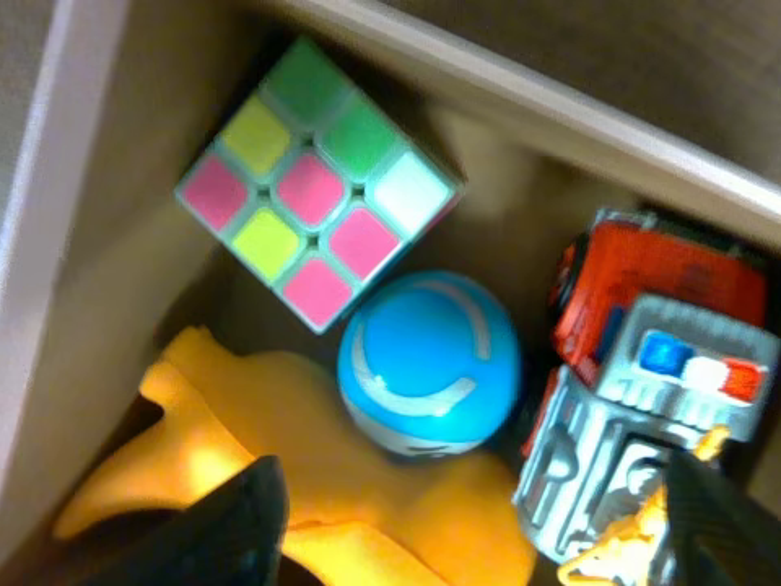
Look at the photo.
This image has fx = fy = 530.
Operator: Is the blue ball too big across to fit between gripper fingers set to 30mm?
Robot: yes
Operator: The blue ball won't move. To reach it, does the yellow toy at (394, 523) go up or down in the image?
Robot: up
